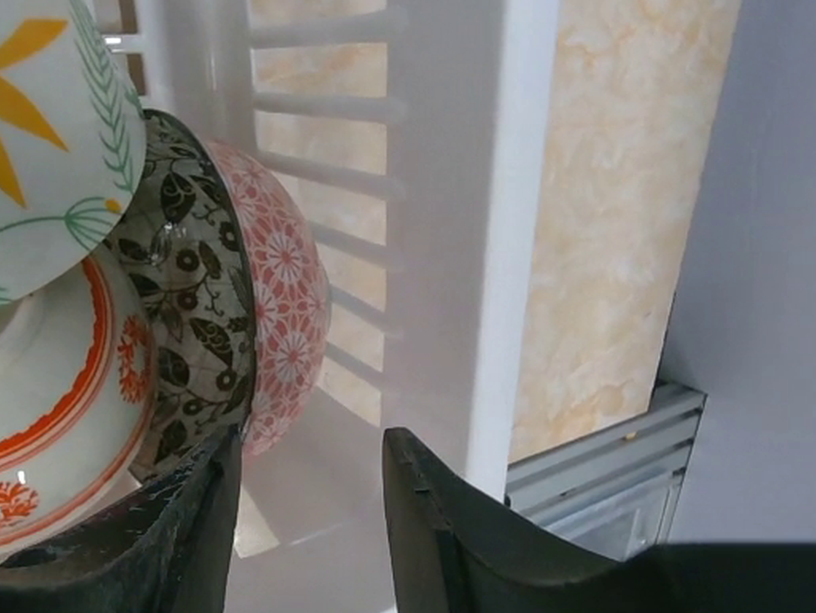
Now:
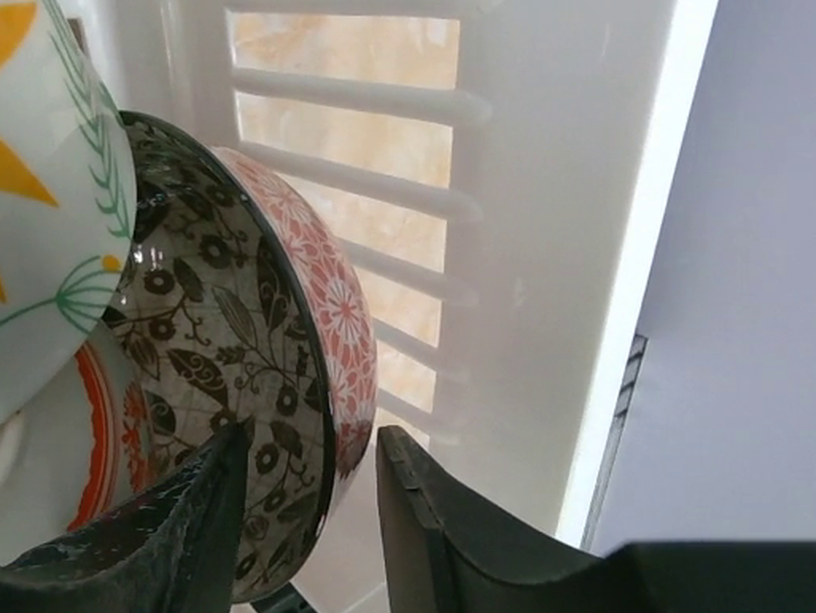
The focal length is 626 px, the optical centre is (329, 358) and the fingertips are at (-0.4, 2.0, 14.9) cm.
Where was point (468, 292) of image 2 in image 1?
[400, 258]
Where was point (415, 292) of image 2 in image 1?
[369, 264]
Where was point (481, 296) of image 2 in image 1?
[408, 264]
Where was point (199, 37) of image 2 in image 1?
[232, 70]
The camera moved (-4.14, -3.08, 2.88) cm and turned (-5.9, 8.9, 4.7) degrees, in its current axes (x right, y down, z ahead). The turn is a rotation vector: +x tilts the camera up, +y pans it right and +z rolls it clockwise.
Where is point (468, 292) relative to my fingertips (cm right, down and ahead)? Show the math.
Same point in image 1: (400, 258)
Lens distortion: small
Corrected for the turn = (400, 258) rotated by (5.9, -8.9, -4.7) degrees = (292, 189)
Shift in x = 292 - 468 = -176 px
Pixels from centre = 292 - 329 = -37 px
Depth = (focal length * move right - pixels from centre * move ahead) / shift = (626 * (-4.14) - (-37) * 2.88) / (-176) = (-2591.64 - (-106.56)) / (-176) = -2485.08 / (-176) = 14.1 cm
Right of the camera = (x - centre x) * depth / focal length = (468 - 329) * 14.1 / 626 = 3.1 cm
Down from the camera = (y - centre y) * depth / focal length = (292 - 358) * 14.1 / 626 = -1.5 cm
From the fingertips = (right, down, depth) - fingertips = (3.1, -1.5, 14.1) - (-0.4, 2.0, 14.9) = (3.5, -3.5, -0.8) cm
Would closing now pinch that exact spot? no
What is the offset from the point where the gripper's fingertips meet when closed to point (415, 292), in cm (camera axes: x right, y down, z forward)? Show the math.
Same point in image 1: (369, 264)
Lens distortion: small
Corrected for the turn = (369, 264) rotated by (5.9, -8.9, -4.7) degrees = (261, 197)
Shift in x = 261 - 415 = -154 px
Pixels from centre = 261 - 329 = -68 px
Depth = (focal length * move right - pixels from centre * move ahead) / shift = (626 * (-4.14) - (-68) * 2.88) / (-154) = (-2591.64 - (-195.84)) / (-154) = -2395.8 / (-154) = 15.6 cm
Right of the camera = (x - centre x) * depth / focal length = (415 - 329) * 15.6 / 626 = 2.1 cm
Down from the camera = (y - centre y) * depth / focal length = (292 - 358) * 15.6 / 626 = -1.6 cm
From the fingertips = (right, down, depth) - fingertips = (2.1, -1.6, 15.6) - (-0.4, 2.0, 14.9) = (2.5, -3.6, 0.7) cm
Would closing now pinch that exact spot? no
